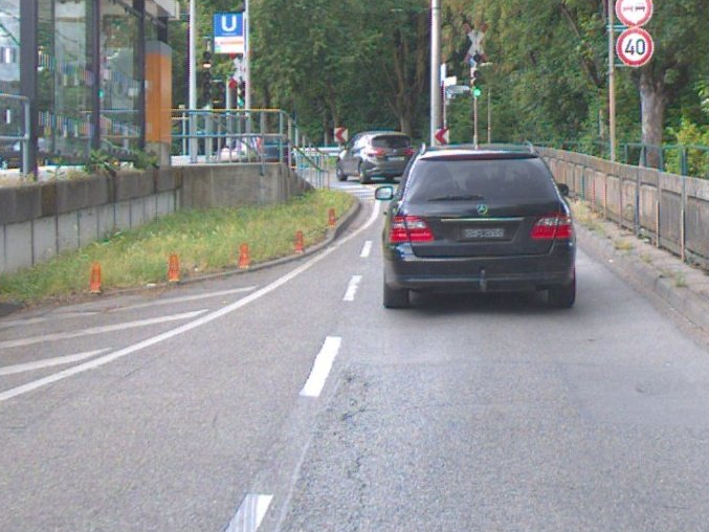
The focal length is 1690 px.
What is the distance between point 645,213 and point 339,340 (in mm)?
10135

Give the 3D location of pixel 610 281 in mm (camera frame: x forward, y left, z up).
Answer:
(18048, -2738, -161)

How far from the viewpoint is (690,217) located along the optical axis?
18.3m

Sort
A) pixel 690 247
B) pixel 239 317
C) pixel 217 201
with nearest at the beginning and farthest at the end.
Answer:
pixel 239 317, pixel 690 247, pixel 217 201

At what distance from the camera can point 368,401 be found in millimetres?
10358

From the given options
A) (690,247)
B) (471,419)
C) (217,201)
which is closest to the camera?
(471,419)

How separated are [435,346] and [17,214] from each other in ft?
20.2

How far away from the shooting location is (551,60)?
5641 centimetres

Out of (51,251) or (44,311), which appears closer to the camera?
(44,311)

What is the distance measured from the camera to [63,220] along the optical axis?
19.9m

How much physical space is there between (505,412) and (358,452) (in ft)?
4.56

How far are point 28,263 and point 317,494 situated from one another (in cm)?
1121

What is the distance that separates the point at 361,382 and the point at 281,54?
5691 cm

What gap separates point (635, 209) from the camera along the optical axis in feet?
76.0

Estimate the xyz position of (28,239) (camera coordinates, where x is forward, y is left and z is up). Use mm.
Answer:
(18349, 3442, 288)

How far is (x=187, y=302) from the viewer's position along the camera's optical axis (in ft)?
54.4

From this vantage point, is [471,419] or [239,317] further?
[239,317]

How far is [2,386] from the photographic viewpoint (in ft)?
35.8

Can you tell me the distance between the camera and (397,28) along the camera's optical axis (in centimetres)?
7712

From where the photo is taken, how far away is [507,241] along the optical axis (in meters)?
14.4

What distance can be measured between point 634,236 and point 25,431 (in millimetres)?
14611

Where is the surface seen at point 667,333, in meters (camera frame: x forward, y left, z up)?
(13.38, -2.49, -0.51)

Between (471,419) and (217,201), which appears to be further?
(217,201)
